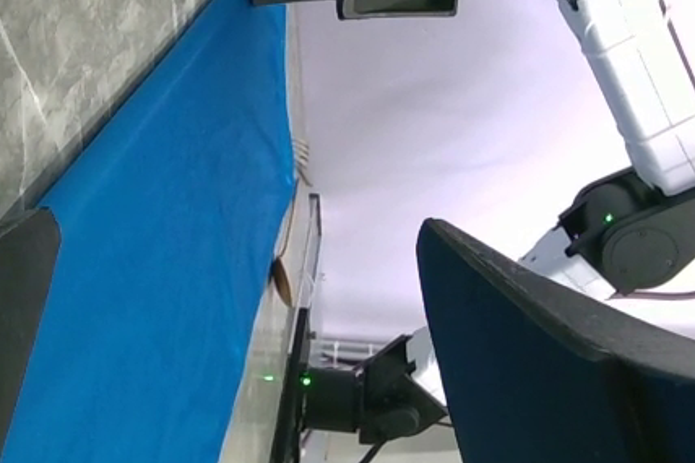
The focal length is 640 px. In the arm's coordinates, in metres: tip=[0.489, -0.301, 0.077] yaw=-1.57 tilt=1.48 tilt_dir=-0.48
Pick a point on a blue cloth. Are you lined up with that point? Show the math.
Blue cloth: at (171, 205)
Going straight down, the gripper lands at: (8, 230)
Offset right in the picture ≈ 0.121 m
Offset up in the picture ≈ 0.022 m
Picture right, in the arm's axes = (cos(yaw), sin(yaw)) = (cos(-1.57), sin(-1.57)) = (0.001, -1.000)
Picture up, in the arm's axes = (-sin(yaw), cos(yaw)) = (1.000, 0.001)
Move = offset right × picture right + offset up × picture up = 0.121 × (0.001, -1.000) + 0.022 × (1.000, 0.001) = (0.022, -0.121) m
New position = tip + move = (0.489, -0.301) + (0.022, -0.121) = (0.511, -0.422) m
Length of the move = √(0.022² + (-0.121)²) = 0.123 m
Lined up (within 0.02 m)? 0.123 ≥ 0.02, so no
